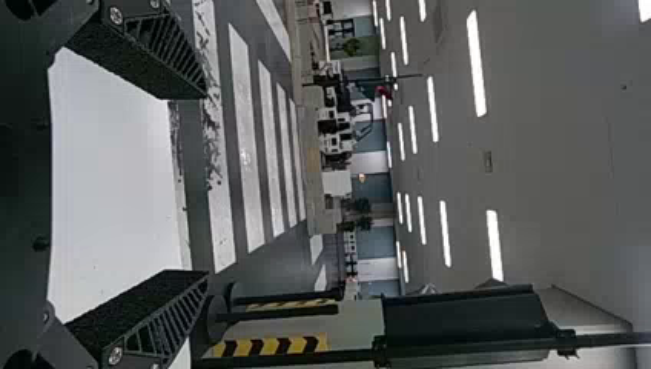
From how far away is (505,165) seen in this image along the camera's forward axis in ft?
11.711

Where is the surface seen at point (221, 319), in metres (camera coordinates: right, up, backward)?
(-0.754, -0.942, -2.299)

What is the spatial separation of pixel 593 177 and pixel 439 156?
4107 millimetres

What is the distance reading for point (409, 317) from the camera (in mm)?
1545

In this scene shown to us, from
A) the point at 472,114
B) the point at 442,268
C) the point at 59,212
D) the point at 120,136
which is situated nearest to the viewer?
the point at 59,212

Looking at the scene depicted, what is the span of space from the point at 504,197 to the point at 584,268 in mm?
1322

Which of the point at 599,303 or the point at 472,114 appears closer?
the point at 599,303

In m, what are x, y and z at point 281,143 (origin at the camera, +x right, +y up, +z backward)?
(-0.736, 0.589, -5.017)

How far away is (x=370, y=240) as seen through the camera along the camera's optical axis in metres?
13.785

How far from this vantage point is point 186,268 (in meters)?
2.085

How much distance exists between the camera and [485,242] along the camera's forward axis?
4.360 meters

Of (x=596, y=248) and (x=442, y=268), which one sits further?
(x=442, y=268)

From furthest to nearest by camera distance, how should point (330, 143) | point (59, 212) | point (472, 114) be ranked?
point (330, 143) → point (472, 114) → point (59, 212)

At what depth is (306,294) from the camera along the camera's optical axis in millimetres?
2661

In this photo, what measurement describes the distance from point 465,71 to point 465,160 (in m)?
1.249

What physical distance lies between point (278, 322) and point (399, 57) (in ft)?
28.739

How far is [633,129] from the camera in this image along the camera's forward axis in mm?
1892

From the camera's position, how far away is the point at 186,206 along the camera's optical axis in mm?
2163

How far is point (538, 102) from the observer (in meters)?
2.838

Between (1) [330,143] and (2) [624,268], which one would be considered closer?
(2) [624,268]

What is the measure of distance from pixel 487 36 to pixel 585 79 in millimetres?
1769

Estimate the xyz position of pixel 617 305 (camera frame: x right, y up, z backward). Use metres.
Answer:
(1.848, -0.786, -2.130)

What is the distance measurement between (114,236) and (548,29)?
3.205m
